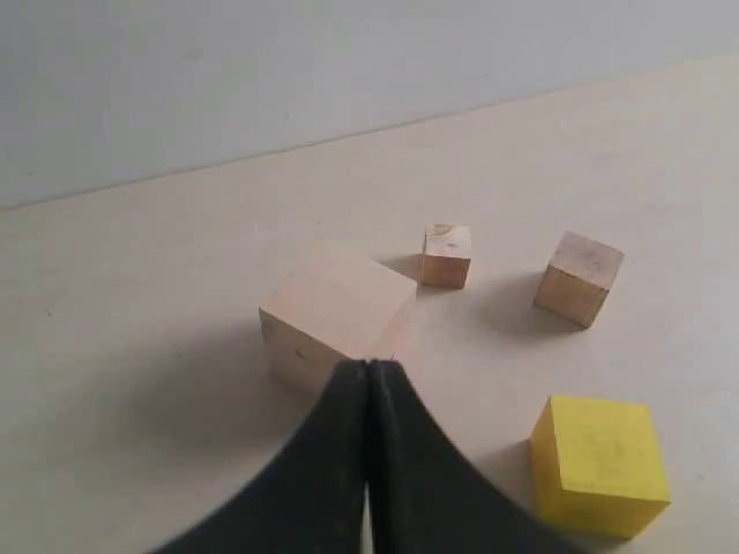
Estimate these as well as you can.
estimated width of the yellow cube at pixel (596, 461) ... 8.0 centimeters
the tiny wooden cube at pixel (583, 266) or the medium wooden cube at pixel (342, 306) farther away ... the tiny wooden cube
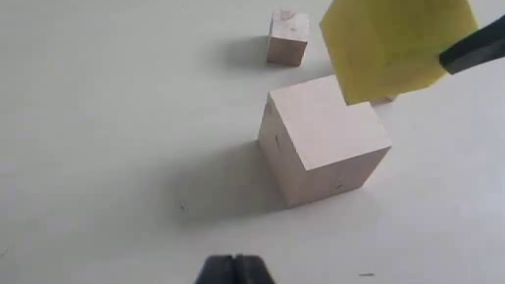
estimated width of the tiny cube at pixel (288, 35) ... 3.9 centimeters
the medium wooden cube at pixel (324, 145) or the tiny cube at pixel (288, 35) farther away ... the tiny cube
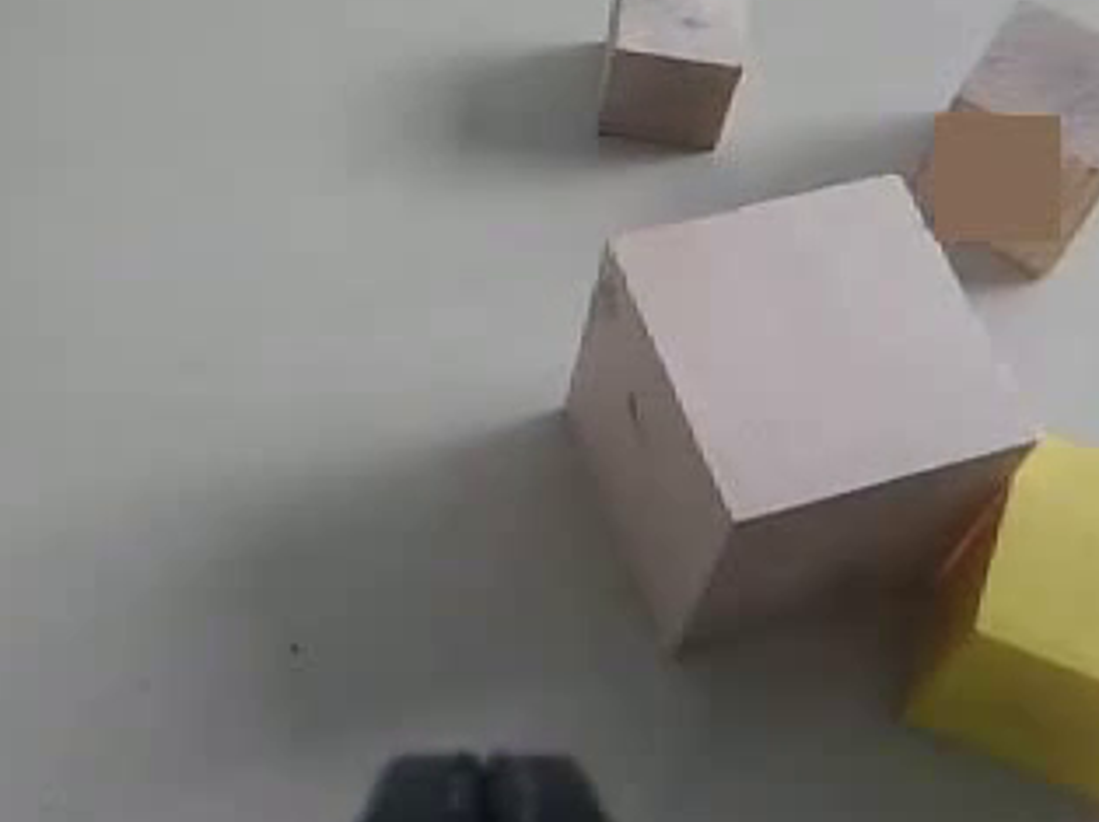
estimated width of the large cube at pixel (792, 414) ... 10.6 centimeters
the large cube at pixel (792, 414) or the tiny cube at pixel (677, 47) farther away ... the tiny cube
